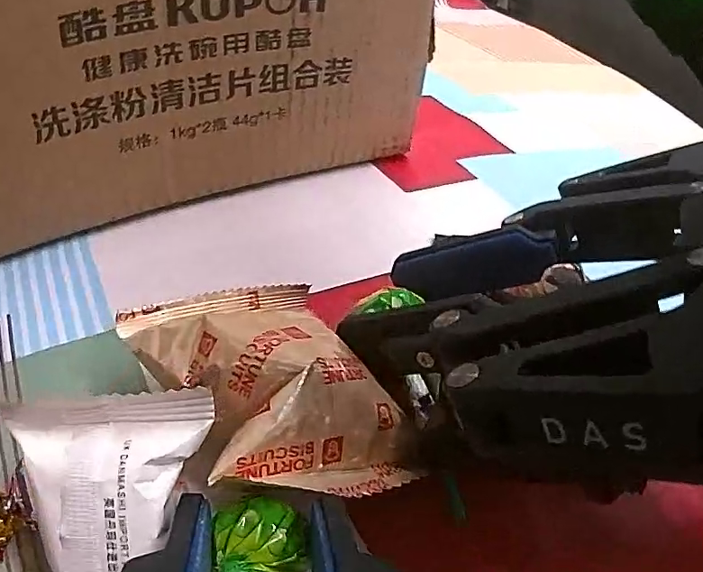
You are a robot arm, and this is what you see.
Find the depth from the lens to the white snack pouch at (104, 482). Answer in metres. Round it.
Approximately 0.10 metres.
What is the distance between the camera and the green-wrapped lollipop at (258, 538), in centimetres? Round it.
Approximately 11 centimetres.
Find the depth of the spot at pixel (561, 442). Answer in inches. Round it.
Approximately 3 inches.
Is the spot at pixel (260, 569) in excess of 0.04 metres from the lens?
Yes.
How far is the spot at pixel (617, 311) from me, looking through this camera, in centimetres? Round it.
Approximately 10 centimetres.
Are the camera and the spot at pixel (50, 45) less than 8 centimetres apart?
No.
